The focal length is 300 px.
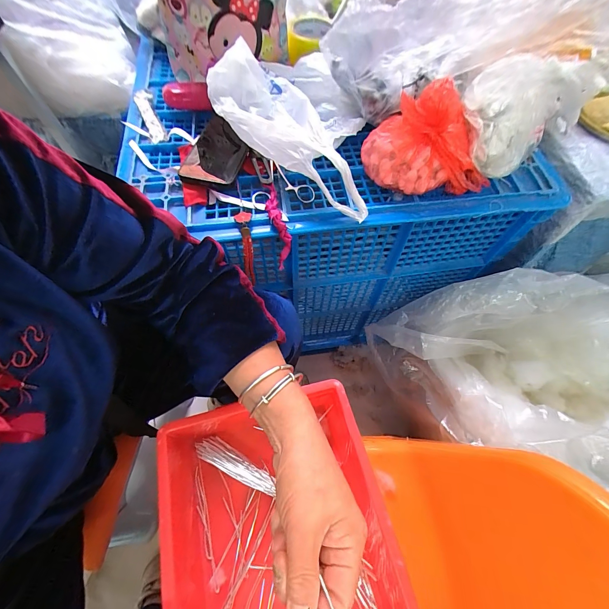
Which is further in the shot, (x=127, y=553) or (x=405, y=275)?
(x=127, y=553)

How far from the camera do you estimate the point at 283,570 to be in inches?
8.38

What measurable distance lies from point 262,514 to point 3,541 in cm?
26.1

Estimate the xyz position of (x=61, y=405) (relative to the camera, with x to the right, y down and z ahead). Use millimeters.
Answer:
(-224, 93, 273)

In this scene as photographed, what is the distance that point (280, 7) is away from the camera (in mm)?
479

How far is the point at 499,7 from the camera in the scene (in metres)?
0.330

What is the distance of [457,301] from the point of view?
1.598 ft

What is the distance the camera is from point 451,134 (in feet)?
1.316

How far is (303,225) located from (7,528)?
425 millimetres

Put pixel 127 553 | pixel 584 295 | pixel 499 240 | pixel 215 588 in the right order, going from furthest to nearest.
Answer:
pixel 127 553 → pixel 499 240 → pixel 584 295 → pixel 215 588

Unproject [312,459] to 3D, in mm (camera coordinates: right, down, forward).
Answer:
(7, 125, 239)

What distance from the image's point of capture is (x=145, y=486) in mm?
670

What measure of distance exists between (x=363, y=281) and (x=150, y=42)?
0.606 metres

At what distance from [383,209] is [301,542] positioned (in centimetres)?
38.5

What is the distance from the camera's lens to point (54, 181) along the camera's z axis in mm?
211

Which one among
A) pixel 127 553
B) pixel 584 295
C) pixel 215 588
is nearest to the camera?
pixel 215 588

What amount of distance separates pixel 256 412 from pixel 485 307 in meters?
0.394

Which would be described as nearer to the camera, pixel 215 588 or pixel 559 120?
pixel 215 588

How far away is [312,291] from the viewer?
0.565 meters

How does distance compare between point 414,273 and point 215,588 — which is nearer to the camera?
point 215,588

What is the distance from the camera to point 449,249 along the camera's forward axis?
51.3cm

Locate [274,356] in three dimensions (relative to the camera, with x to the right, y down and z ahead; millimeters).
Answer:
(-32, 55, 313)

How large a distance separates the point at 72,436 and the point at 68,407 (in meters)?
0.038
